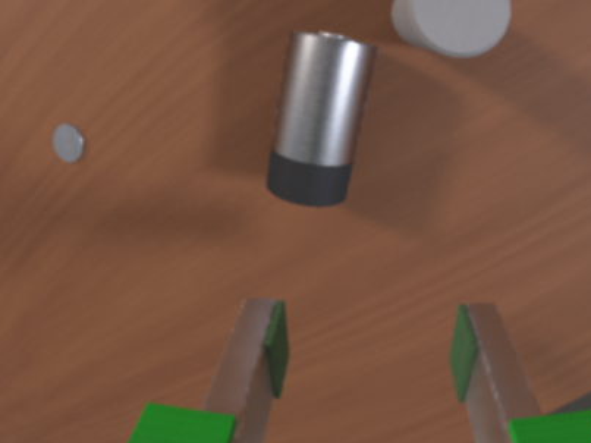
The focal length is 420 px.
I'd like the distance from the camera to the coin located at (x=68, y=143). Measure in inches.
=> 7.6 in
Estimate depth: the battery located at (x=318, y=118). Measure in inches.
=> 5.5 in
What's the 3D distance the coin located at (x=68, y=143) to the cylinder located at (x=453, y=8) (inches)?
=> 7.3 in
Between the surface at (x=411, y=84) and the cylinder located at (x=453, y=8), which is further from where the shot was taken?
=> the surface at (x=411, y=84)
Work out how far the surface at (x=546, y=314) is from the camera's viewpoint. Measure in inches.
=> 7.8 in
